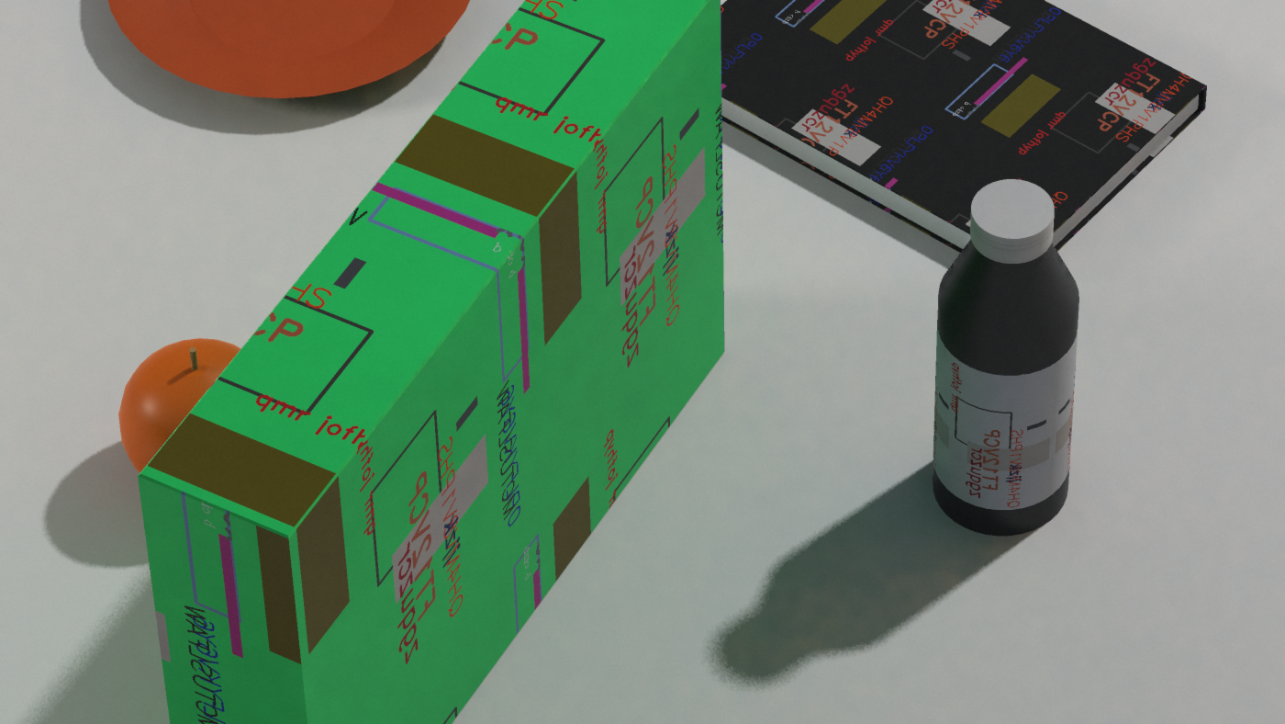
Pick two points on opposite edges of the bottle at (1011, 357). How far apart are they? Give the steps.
True span ≈ 5.1 cm
Edges: (936, 354), (1075, 360)
Apparent span = √((1075 - 936)² + (360 - 354)²) = 139 px
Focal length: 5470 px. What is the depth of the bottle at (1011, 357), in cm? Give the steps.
Depth = focal length · true span / apparent span = 5470 · 5.1 / 139 = 200.7 cm
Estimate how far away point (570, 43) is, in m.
1.967
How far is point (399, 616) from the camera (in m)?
1.924
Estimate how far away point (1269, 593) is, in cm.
204.4
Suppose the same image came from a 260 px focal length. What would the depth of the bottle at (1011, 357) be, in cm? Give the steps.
Depth = focal length · true span / apparent span = 260 · 5.1 / 139 = 9.5 cm
